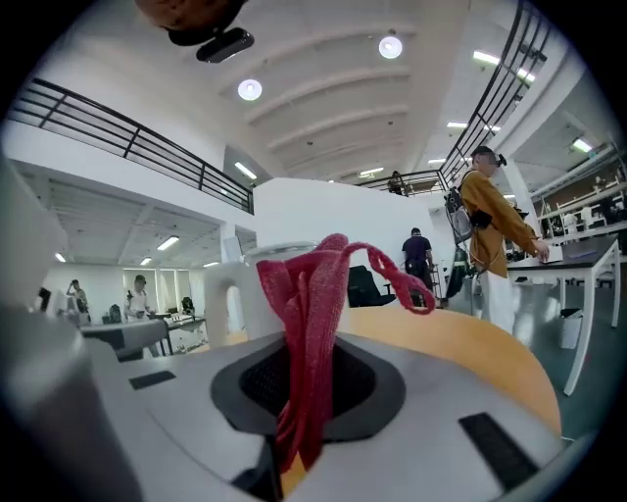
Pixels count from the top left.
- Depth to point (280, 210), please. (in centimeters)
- 381.2 centimeters
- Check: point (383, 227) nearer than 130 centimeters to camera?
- no
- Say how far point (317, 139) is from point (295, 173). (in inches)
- 90.8 inches
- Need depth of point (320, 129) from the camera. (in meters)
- 5.079 meters
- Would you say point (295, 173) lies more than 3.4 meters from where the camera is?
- yes
